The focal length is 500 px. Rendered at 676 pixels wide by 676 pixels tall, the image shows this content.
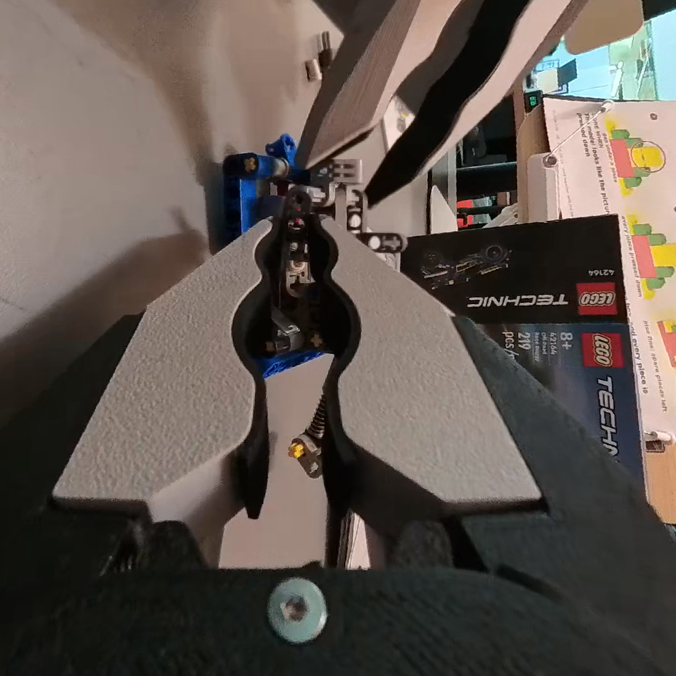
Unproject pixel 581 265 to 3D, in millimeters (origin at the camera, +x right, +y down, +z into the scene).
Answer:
(147, -50, 314)

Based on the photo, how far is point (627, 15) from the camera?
5.290 feet

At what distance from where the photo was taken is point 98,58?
0.109 metres

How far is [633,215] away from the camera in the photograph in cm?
42.2

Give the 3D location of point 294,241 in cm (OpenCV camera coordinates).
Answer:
(-1.3, -3.0, 14.1)

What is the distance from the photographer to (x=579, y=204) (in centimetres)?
41.5

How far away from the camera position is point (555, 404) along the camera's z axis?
0.272ft

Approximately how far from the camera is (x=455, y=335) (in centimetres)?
9.3

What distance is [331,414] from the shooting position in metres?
0.079

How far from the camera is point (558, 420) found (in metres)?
0.080

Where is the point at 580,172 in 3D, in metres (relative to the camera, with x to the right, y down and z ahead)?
(0.201, -0.146, 0.418)

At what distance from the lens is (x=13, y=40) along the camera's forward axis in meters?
0.089
